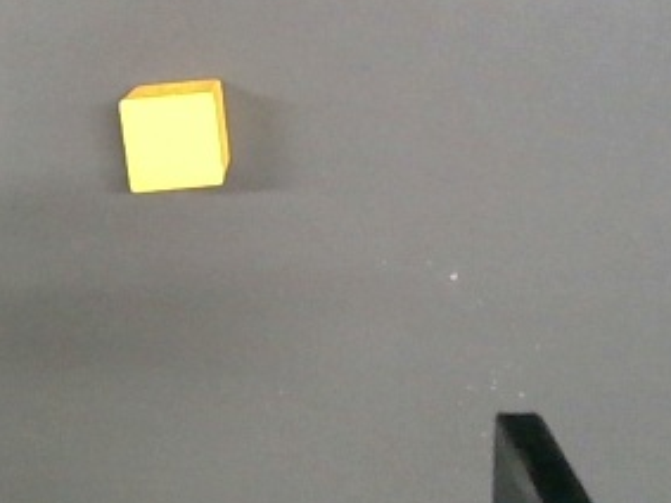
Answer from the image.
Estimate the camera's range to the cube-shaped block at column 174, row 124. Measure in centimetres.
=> 47.9
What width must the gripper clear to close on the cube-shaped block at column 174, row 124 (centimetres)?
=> 5.3
